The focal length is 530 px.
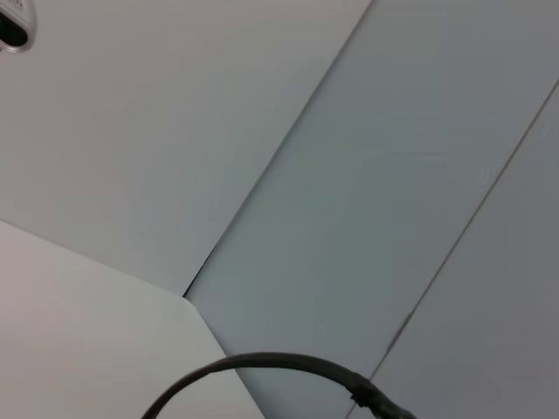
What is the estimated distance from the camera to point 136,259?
2.688ft

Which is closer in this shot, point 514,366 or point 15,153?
point 514,366

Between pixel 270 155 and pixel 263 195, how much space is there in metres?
0.07

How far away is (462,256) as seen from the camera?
0.55m

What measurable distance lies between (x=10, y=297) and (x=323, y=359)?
0.34m

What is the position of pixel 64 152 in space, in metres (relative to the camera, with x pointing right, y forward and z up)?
(-0.300, 0.723, 0.079)

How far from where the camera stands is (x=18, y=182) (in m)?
0.71

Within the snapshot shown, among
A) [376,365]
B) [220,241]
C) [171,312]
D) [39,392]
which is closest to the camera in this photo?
[39,392]

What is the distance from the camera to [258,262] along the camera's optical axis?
784 mm

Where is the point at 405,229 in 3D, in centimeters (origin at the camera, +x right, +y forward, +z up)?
(14.0, 61.6, -2.2)

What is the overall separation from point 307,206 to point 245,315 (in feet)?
0.59

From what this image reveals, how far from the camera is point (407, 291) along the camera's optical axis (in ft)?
1.91

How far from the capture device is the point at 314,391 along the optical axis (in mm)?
621

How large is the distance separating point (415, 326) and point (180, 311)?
15.39 inches

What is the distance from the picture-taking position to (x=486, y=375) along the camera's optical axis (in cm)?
48.1

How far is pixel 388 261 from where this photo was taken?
61.7 cm

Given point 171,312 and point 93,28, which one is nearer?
point 93,28

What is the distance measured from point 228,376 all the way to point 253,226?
237 millimetres

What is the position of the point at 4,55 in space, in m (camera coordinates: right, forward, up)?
(-0.346, 0.659, 0.192)

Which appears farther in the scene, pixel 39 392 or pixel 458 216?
pixel 458 216

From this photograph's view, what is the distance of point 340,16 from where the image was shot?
2.672 feet

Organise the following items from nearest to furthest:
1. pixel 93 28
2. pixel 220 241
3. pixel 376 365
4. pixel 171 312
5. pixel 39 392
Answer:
pixel 39 392, pixel 376 365, pixel 93 28, pixel 171 312, pixel 220 241

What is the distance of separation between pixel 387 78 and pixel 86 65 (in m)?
0.40
